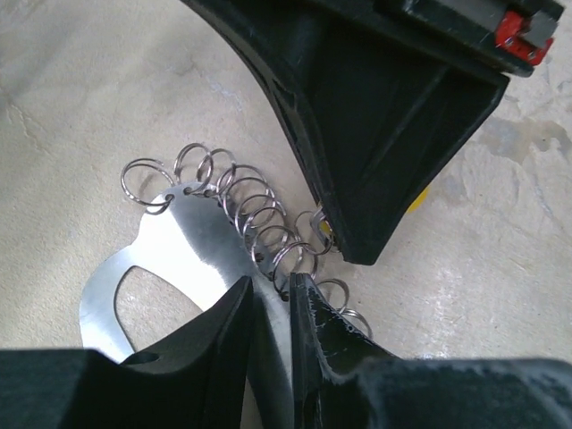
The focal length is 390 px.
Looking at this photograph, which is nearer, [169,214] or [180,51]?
[169,214]

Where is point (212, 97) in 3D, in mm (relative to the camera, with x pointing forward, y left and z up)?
(202, 38, 61)

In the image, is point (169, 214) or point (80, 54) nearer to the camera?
point (169, 214)

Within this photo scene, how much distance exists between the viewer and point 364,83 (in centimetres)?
10.8

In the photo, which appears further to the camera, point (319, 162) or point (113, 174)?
point (113, 174)

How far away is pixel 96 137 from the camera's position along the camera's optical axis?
0.625ft

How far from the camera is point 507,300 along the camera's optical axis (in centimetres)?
16.1

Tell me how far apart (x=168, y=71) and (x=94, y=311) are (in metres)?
0.129

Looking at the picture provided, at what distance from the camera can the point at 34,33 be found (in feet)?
0.716

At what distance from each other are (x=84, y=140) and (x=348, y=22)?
15.1 centimetres

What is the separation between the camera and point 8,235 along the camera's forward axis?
16.9 cm

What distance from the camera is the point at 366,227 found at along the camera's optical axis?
138 millimetres

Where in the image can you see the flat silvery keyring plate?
[180, 241]

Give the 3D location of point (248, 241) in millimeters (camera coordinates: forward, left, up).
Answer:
(169, 16, -12)

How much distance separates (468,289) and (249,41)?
13.6cm

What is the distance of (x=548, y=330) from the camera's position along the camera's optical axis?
0.156 meters

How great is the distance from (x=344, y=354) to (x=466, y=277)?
11.2cm

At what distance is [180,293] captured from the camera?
0.523 feet
